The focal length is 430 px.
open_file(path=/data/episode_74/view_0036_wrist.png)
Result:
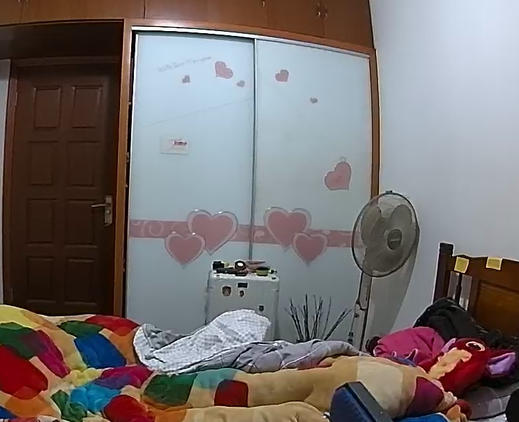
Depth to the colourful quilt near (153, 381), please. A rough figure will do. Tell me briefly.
I'd say 3 feet.
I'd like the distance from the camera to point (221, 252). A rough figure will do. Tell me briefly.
8 feet or so.
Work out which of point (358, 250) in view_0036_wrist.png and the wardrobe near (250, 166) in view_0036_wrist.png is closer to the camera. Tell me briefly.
Point (358, 250) in view_0036_wrist.png is closer.
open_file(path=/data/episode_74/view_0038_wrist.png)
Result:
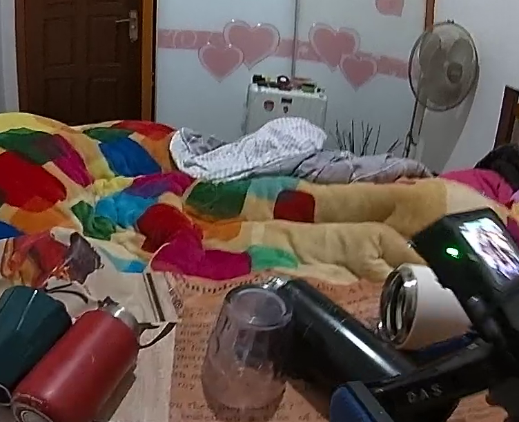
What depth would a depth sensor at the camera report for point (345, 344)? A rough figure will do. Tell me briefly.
1 foot or so.
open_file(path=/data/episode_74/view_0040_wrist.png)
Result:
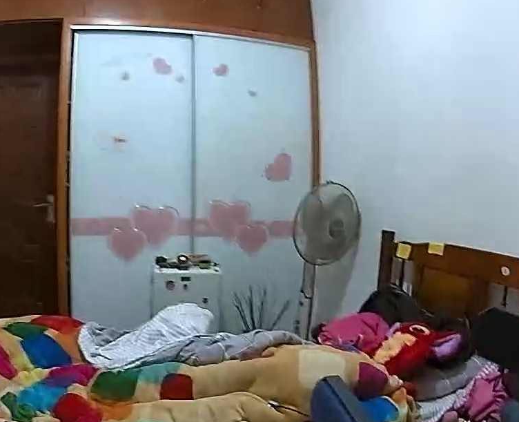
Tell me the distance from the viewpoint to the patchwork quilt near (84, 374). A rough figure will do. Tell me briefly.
About 3 feet.
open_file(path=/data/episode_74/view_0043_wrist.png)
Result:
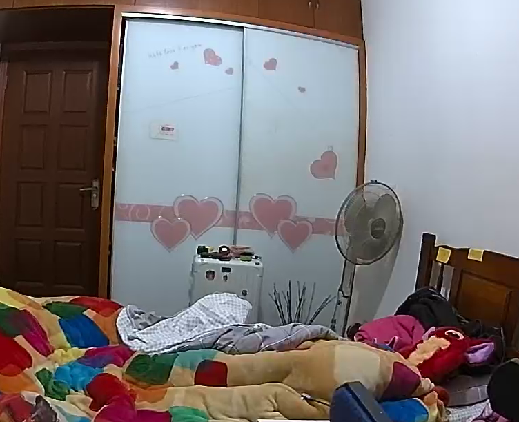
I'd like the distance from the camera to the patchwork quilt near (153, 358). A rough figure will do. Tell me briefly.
3 feet.
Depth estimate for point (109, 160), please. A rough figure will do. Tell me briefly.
The camera is 7 feet from point (109, 160).
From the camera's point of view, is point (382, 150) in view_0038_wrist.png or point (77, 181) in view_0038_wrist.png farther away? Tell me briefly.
It's point (382, 150) in view_0038_wrist.png.
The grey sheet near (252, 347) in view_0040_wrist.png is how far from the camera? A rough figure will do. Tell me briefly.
Close to 4 feet.
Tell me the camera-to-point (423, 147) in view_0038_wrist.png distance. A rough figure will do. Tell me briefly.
Somewhere near 8 feet.
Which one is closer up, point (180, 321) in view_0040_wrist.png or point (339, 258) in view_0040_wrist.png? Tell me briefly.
Point (180, 321) in view_0040_wrist.png is nearer the lens.
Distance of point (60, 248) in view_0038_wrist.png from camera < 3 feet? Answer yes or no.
Yes
